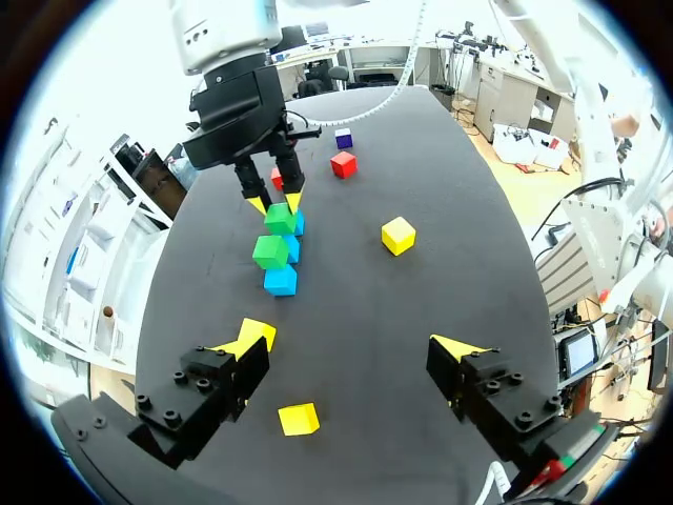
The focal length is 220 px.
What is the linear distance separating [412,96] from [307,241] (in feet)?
1.85

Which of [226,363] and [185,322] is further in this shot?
[185,322]

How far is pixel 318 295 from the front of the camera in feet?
0.87

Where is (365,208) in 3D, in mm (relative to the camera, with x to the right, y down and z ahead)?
(27, -72, 320)

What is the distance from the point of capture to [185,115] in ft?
5.57

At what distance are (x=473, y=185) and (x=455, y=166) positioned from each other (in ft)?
0.17

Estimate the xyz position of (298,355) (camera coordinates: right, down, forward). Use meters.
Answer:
(-0.056, 0.111, 0.232)

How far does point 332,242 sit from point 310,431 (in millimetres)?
233

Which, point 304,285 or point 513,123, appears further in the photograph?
point 513,123

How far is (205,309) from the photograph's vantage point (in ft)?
0.91

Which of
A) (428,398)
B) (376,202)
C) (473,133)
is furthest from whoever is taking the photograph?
(473,133)

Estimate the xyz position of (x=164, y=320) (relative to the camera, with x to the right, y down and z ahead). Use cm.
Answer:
(-31.7, 10.9, 27.7)

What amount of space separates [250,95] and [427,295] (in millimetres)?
261

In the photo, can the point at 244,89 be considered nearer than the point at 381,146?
Yes

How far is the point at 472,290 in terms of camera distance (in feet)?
0.77

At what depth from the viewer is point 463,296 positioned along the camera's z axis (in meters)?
0.23

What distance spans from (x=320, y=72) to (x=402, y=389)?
2531mm

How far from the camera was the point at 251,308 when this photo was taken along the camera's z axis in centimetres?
26.9

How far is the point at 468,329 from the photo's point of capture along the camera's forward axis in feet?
0.70

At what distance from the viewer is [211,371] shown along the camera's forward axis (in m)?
0.06

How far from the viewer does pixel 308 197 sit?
351 mm

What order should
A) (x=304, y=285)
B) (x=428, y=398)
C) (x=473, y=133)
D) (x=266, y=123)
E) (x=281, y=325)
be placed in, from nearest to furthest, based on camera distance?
(x=266, y=123), (x=428, y=398), (x=281, y=325), (x=304, y=285), (x=473, y=133)

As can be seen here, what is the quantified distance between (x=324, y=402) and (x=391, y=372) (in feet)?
0.26
